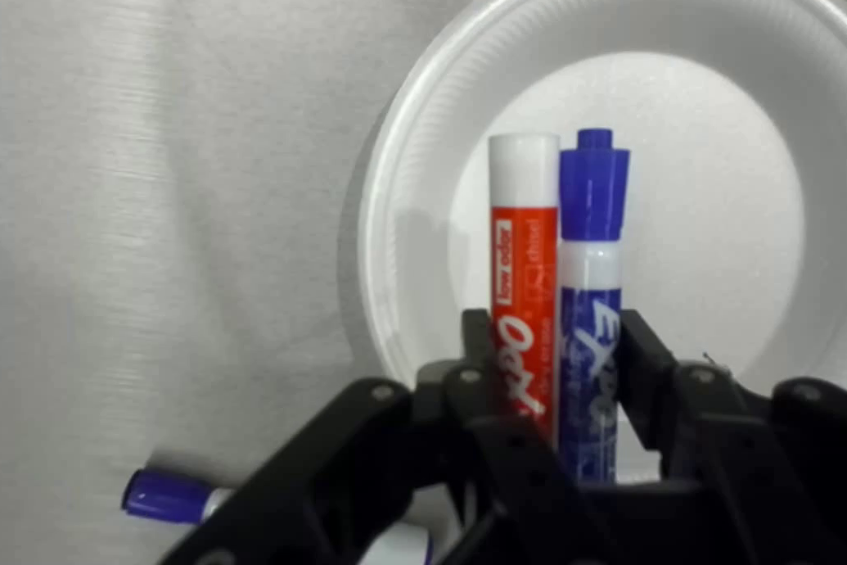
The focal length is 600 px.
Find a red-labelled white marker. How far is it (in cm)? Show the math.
Position in the image: (524, 287)
Edges: (491, 286), (556, 286)
Span in pixels = 556 - 491 = 65 px
Actual span ≈ 1.7 cm
Depth = focal length · actual span / span in pixels = 600 · 1.7 / 65 = 15.7 cm
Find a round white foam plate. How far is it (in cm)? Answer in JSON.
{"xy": [717, 172], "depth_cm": 25.0}
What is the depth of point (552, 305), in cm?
15.9
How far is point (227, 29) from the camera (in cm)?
22.8
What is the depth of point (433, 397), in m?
0.126
